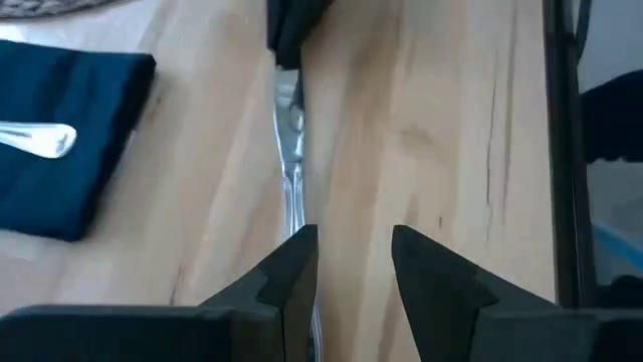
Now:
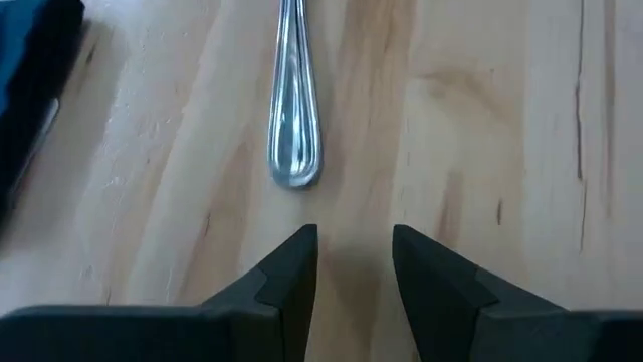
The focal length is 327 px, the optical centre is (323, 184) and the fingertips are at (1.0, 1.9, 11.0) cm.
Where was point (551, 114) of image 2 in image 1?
[473, 162]
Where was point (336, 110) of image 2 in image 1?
[339, 149]
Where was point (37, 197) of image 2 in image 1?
[124, 202]
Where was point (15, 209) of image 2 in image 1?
[106, 211]
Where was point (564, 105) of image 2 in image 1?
[480, 156]
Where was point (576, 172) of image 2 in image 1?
[486, 200]
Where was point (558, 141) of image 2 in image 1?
[476, 179]
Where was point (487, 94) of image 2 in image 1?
[437, 146]
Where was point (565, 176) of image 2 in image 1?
[479, 202]
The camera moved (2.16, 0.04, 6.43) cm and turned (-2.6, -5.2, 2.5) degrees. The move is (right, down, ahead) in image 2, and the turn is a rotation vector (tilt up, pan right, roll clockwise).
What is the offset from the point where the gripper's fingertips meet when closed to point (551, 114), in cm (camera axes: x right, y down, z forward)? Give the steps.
Same point in image 1: (473, 162)
Lens distortion: small
Without the rotation = (473, 162) rotated by (2.6, 5.2, -2.5) degrees = (510, 138)
Disparity in x = 510 - 551 = -41 px
Pixels from centre = 510 - 323 = 187 px
Depth = (focal length * move right - pixels from centre * move ahead) / disparity = (327 * 2.16 - 187 * 6.43) / (-41) = (706.32 - 1202.41) / (-41) = -496.09 / (-41) = 12.1 cm
Right of the camera = (x - centre x) * depth / focal length = (551 - 323) * 12.1 / 327 = 8.4 cm
Down from the camera = (y - centre y) * depth / focal length = (114 - 184) * 12.1 / 327 = -2.6 cm
Offset = (right, down, depth) - fingertips = (8.4, -2.6, 12.1) - (1.0, 1.9, 11.0) = (7.4, -4.5, 1.1) cm
Would closing now pinch that exact spot? no
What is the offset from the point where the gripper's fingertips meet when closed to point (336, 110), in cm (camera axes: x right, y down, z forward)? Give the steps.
Same point in image 1: (339, 149)
Lens distortion: small
Without the rotation = (339, 149) rotated by (2.6, 5.2, -2.5) degrees = (367, 132)
Disparity in x = 367 - 336 = 31 px
Pixels from centre = 367 - 323 = 44 px
Depth = (focal length * move right - pixels from centre * move ahead) / disparity = (327 * 2.16 - 44 * 6.43) / 31 = (706.32 - 282.92) / 31 = 423.4 / 31 = 13.7 cm
Right of the camera = (x - centre x) * depth / focal length = (336 - 323) * 13.7 / 327 = 0.5 cm
Down from the camera = (y - centre y) * depth / focal length = (110 - 184) * 13.7 / 327 = -3.1 cm
Offset = (right, down, depth) - fingertips = (0.5, -3.1, 13.7) - (1.0, 1.9, 11.0) = (-0.5, -5.0, 2.7) cm
Would closing now pinch that exact spot? no
